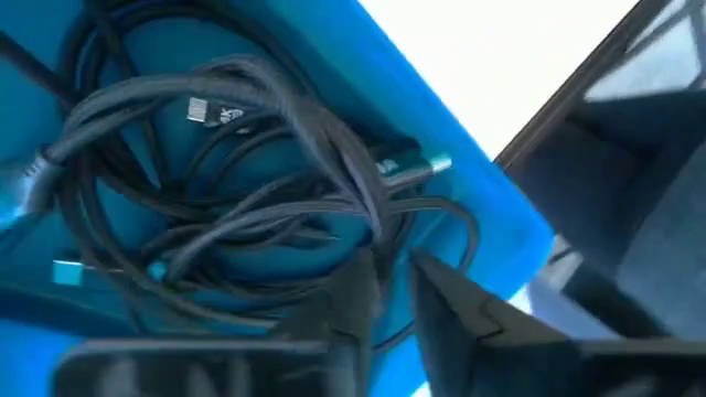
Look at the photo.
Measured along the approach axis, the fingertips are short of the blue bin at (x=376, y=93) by 72 millimeters.
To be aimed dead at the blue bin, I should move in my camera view up.
